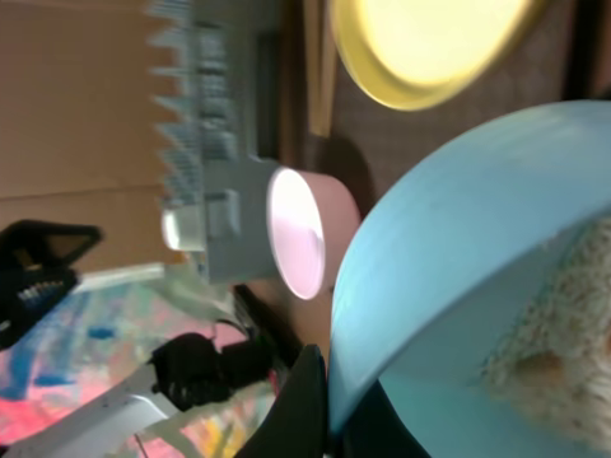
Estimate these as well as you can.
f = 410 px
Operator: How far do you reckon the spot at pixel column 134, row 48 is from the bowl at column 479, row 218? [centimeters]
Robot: around 101.7 centimeters
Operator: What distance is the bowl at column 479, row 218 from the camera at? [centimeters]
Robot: around 7.1 centimeters
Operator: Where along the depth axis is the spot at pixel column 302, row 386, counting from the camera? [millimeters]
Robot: around 75 millimeters
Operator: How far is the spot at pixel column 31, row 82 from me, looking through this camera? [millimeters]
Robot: around 854 millimeters
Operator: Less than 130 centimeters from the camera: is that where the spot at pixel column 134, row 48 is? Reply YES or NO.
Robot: YES
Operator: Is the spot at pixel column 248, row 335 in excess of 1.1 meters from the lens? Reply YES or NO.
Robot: NO
